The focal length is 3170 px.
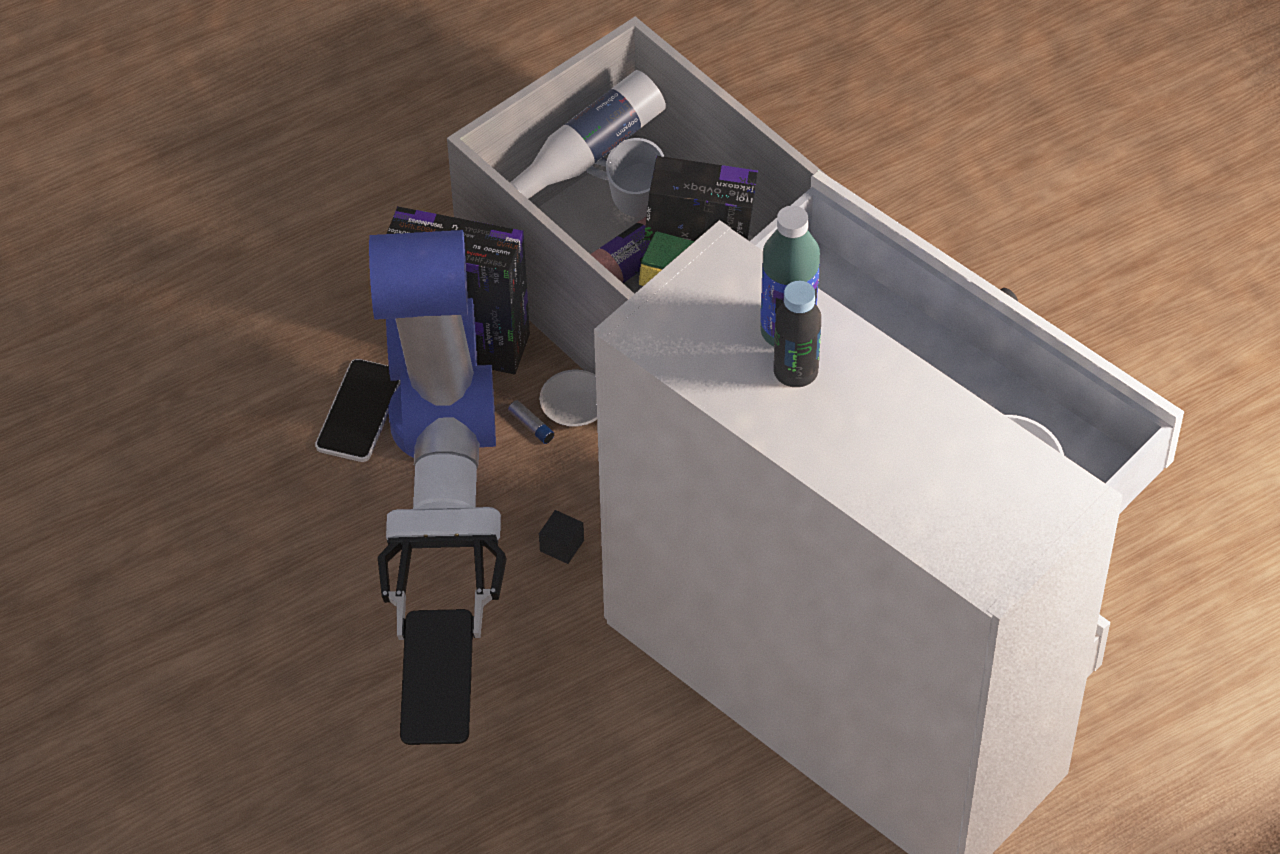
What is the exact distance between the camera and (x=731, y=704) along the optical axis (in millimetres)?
3557

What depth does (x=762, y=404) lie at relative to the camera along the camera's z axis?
3168 millimetres

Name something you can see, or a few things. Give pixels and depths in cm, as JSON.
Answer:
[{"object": "battery", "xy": [531, 422], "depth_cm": 380.7}]

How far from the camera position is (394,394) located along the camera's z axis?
3.814m

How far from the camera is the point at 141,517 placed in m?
3.752

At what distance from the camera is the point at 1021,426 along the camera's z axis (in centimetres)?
324.2

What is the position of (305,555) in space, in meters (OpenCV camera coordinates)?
(-0.392, 0.151, 3.717)

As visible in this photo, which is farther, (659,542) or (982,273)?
(982,273)

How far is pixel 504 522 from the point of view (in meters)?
3.742

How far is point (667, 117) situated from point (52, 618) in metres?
0.989

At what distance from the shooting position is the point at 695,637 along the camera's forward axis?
11.522 feet

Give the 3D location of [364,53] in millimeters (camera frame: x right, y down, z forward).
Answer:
(-364, -493, 4188)

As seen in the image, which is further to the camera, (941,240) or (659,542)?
(941,240)

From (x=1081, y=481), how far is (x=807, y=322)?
31.0cm

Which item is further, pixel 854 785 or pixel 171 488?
pixel 171 488

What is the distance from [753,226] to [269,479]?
68.6cm

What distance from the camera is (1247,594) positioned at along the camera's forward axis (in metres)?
3.672

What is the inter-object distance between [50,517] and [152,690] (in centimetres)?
27.9
